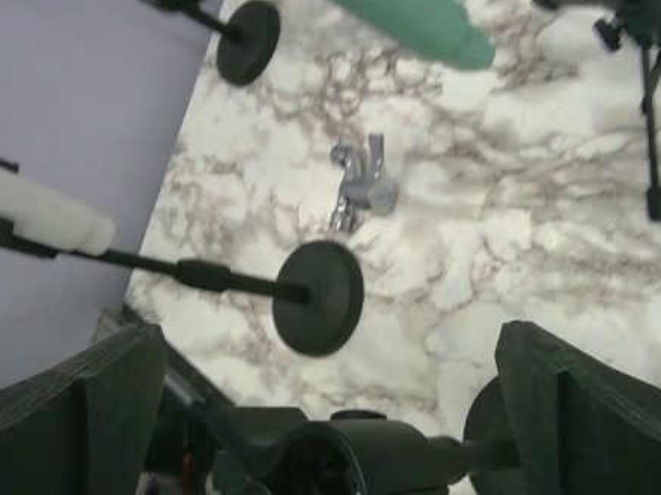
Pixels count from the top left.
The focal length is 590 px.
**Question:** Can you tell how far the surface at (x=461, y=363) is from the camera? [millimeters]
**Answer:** ~435 millimeters.

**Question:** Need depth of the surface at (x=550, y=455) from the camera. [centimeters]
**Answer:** ~10.9 centimeters.

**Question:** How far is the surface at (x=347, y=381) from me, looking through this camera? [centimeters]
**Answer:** ~51.2 centimeters.

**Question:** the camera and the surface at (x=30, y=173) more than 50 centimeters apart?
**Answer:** Yes.

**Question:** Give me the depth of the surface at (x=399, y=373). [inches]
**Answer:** ~18.6 inches.

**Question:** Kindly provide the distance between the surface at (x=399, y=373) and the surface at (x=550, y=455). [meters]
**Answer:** ~0.370 meters.

